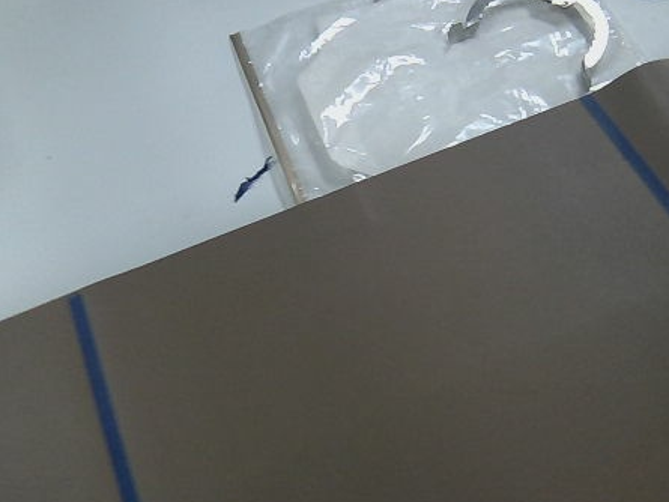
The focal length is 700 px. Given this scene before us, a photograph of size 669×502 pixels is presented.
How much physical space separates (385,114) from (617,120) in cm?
22.3

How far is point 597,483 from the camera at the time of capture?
15.43 inches

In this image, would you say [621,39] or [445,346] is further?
[621,39]

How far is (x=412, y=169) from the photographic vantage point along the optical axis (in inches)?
20.16

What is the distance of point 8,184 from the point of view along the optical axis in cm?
65.4

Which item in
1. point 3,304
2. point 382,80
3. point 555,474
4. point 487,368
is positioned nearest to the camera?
point 555,474

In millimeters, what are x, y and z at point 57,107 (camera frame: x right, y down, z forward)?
(-268, -139, 694)

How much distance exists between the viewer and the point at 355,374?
0.439 meters

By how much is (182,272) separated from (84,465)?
0.138m

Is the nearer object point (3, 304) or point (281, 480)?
point (281, 480)

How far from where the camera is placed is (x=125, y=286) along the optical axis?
487 millimetres

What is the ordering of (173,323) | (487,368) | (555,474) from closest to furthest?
1. (555,474)
2. (487,368)
3. (173,323)

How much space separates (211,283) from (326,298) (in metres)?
0.081

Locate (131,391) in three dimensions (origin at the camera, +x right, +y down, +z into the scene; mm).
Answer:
(-130, 90, 450)

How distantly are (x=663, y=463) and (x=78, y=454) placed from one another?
35.0cm

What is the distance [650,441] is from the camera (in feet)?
1.313

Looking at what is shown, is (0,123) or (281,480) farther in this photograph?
(0,123)

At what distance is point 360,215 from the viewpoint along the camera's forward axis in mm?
497

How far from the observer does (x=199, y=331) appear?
46.5cm

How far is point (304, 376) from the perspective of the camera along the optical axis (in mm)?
442

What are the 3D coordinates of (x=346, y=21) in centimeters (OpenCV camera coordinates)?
(1.3, -23.4, 72.3)

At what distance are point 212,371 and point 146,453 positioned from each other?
0.063 metres

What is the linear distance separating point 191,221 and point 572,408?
1.181 feet
